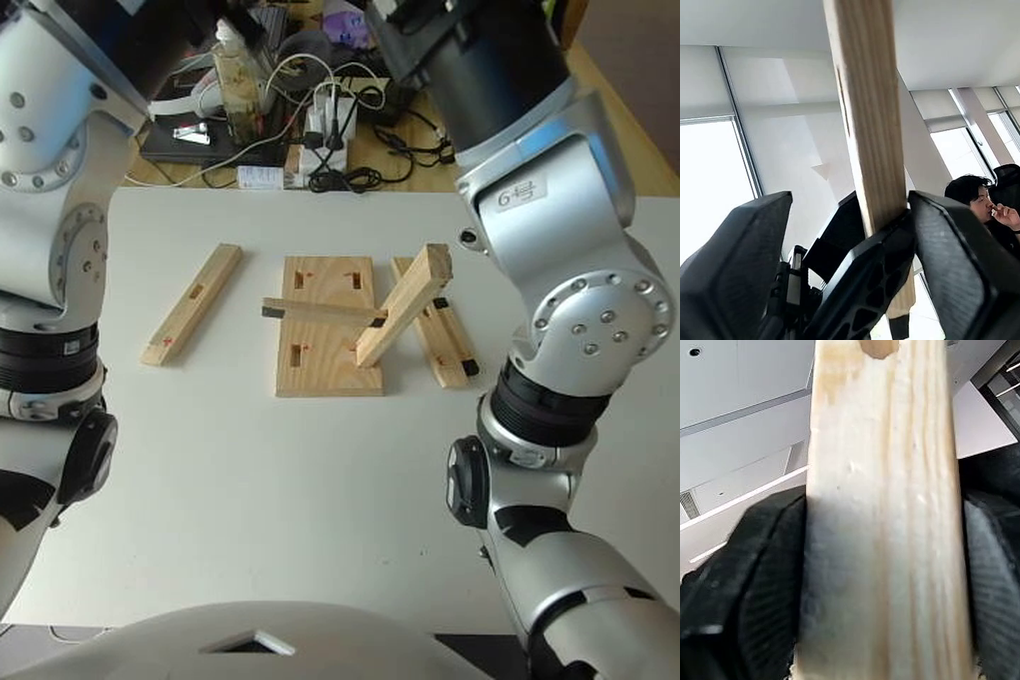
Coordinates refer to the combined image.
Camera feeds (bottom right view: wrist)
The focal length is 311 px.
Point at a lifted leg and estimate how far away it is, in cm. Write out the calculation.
Pixel: (881, 436)
Edges: (807, 476), (958, 476)
Size in the image = 958 - 807 = 151 px
True size ~ 4.1 cm
Depth = focal length * true size / size in the image = 311 * 4.1 / 151 = 8.4 cm
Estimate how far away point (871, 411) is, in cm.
8.8
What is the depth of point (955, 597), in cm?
7.5
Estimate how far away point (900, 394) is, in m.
0.09
